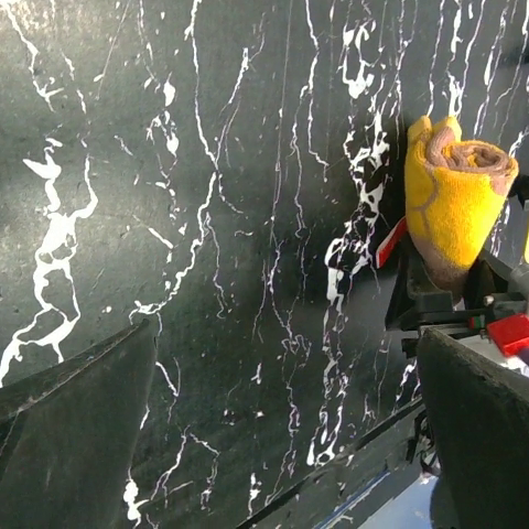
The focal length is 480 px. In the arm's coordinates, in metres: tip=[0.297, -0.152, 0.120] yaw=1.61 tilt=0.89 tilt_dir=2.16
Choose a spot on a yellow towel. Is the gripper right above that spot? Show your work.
Yellow towel: pixel (461, 173)
Going straight down, the gripper lands at: (119, 241)
Error right in the image ≈ 0.197 m
Error up in the image ≈ 0.005 m
Image right, in the arm's axes = (cos(yaw), sin(yaw)) = (cos(1.61), sin(1.61)) = (-0.039, 0.999)
Image up, in the arm's axes = (-sin(yaw), cos(yaw)) = (-0.999, -0.039)
Move = error right × image right + error up × image up = 0.197 × (-0.039, 0.999) + 0.005 × (-0.999, -0.039) = (-0.013, 0.197) m
New position = tip + move = (0.297, -0.152) + (-0.013, 0.197) = (0.284, 0.045) m
Length of the move = √((-0.013)² + 0.197²) = 0.197 m
Lined up (within 0.02 m)? 0.197 ≥ 0.02, so no
